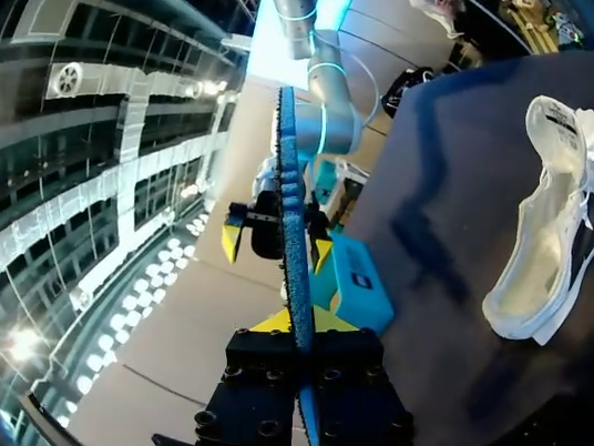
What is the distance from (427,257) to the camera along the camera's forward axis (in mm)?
440

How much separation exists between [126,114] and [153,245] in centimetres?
370.5

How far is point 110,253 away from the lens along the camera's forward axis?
421.9 cm

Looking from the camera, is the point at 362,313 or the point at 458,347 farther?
the point at 362,313

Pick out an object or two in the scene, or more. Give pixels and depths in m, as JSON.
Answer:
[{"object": "insole", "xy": [290, 211], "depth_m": 0.077}]

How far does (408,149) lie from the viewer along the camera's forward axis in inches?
27.17

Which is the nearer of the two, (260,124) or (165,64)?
(260,124)

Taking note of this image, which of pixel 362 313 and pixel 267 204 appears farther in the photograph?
pixel 362 313

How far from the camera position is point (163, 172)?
17.822 ft

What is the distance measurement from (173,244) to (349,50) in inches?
247.96

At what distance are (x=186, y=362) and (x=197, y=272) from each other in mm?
1112

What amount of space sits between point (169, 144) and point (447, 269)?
6.322m

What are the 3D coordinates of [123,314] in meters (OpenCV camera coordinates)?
(-3.890, 2.059, 3.882)

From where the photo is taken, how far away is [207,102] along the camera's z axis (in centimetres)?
582.4

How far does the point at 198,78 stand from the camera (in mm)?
4968

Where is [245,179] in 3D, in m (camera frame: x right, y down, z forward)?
(-0.610, -0.513, 2.690)

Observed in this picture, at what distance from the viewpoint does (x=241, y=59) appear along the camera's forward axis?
542.5 cm

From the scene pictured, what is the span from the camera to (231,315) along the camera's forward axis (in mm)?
2054
